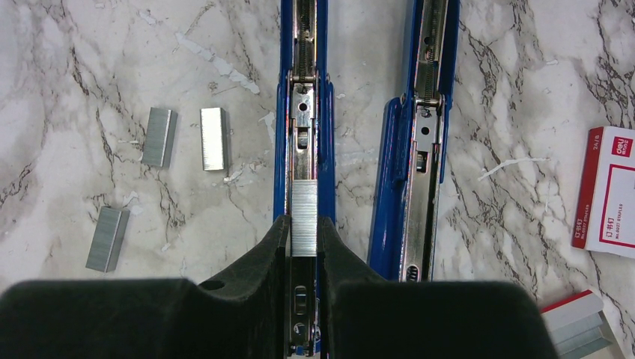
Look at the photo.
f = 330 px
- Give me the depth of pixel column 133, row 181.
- 18.9 centimeters
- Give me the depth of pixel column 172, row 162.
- 18.8 centimeters
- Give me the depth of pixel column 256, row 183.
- 18.7 centimeters
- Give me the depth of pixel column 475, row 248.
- 18.3 centimeters
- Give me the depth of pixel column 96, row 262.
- 18.1 centimeters
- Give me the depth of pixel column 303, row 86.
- 16.2 centimeters
